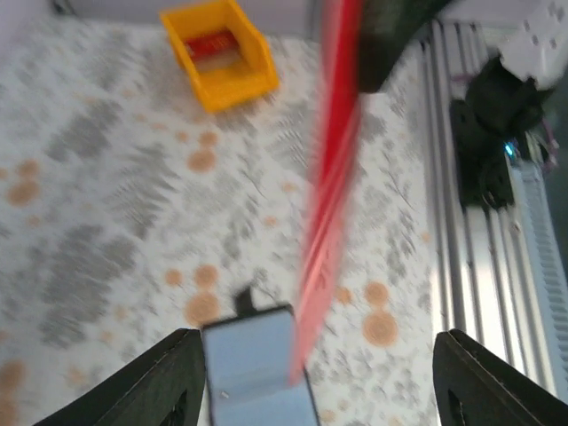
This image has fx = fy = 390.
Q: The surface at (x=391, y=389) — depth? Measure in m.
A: 0.394 m.
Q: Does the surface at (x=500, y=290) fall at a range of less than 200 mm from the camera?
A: No.
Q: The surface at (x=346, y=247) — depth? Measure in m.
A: The surface at (x=346, y=247) sits about 0.478 m away.
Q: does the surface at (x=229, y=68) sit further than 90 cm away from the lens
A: No.
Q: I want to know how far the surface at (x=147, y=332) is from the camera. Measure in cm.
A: Looks like 43.7 cm.
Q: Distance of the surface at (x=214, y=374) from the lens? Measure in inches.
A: 16.1 in or so.
